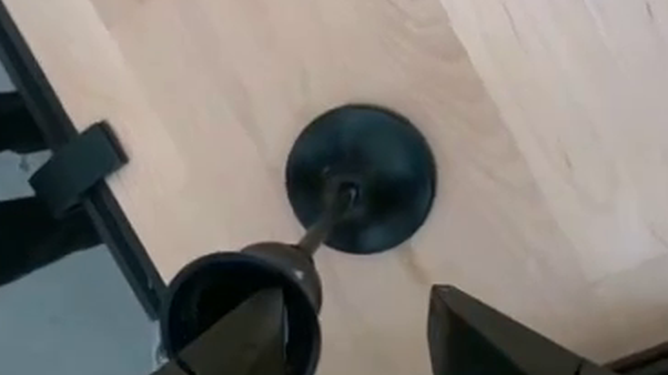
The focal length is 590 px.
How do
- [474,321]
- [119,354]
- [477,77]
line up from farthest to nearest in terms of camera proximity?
1. [119,354]
2. [477,77]
3. [474,321]

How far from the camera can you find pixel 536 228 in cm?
26.9

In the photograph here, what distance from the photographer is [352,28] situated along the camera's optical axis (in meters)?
0.27

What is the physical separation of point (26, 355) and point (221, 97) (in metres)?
1.33

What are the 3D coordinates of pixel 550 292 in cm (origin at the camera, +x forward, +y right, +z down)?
(27.2, 9.8, 4.8)

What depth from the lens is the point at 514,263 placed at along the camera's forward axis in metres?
0.27

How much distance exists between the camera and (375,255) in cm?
28.8

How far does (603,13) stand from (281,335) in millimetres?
215

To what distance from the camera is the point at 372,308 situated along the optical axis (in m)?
0.29

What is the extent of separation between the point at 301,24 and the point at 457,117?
83mm

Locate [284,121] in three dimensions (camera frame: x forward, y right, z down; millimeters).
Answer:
(286, -24, -32)

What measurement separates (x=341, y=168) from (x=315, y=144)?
0.63 inches

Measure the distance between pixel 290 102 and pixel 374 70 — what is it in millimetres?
43

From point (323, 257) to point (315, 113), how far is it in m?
0.07

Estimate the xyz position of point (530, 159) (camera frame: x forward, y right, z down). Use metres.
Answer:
(0.263, 0.085, -0.012)

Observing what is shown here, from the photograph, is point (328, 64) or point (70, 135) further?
point (70, 135)

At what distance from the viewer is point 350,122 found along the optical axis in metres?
0.27

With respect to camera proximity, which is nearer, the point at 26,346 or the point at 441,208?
the point at 441,208

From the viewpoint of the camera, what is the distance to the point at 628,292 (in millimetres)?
265

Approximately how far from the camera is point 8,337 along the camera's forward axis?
4.404 ft

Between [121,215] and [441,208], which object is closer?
[441,208]

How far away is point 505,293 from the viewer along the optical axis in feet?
0.91

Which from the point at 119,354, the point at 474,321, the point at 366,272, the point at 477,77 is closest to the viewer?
the point at 474,321
